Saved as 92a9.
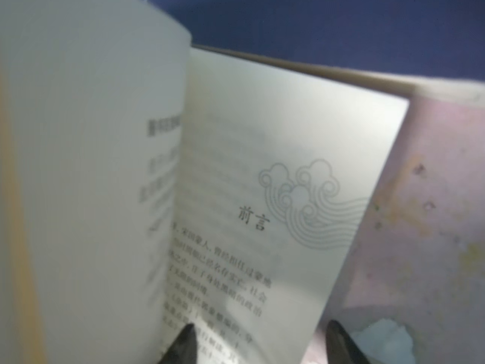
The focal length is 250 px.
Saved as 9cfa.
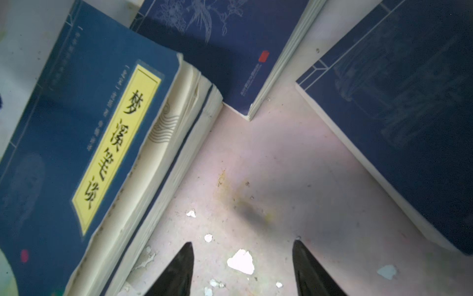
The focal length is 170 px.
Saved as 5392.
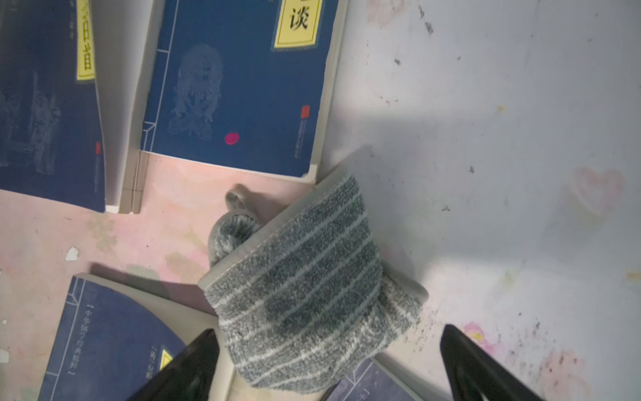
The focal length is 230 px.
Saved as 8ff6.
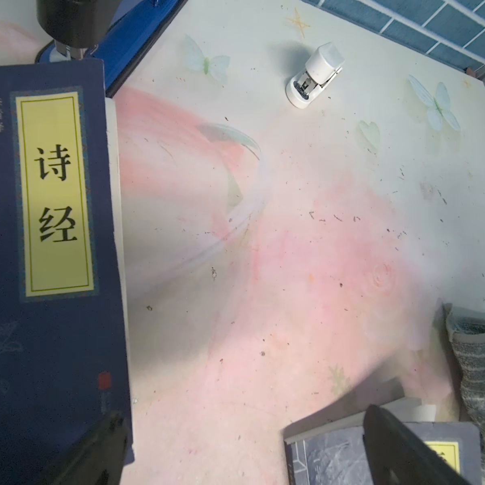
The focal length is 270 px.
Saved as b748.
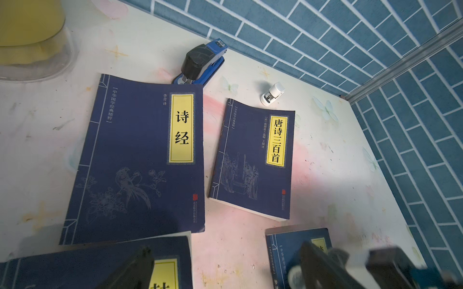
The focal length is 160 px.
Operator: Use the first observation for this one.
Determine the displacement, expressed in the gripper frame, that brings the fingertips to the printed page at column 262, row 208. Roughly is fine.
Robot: 0 cm right, 4 cm up and 2 cm forward
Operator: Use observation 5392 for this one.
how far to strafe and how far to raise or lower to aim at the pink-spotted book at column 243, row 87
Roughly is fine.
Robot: 6 cm left and 9 cm up
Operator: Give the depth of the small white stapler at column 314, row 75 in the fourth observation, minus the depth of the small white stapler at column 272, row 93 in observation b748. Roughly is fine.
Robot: -11 cm
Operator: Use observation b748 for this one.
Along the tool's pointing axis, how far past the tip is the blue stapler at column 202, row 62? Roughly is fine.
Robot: 19 cm
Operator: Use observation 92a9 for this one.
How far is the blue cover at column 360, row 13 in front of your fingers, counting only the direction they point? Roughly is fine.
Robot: 2 cm
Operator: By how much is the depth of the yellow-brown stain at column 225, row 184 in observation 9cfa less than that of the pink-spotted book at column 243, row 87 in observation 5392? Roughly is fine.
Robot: 2 cm
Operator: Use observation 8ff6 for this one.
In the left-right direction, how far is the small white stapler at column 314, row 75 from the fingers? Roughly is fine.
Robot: 6 cm right
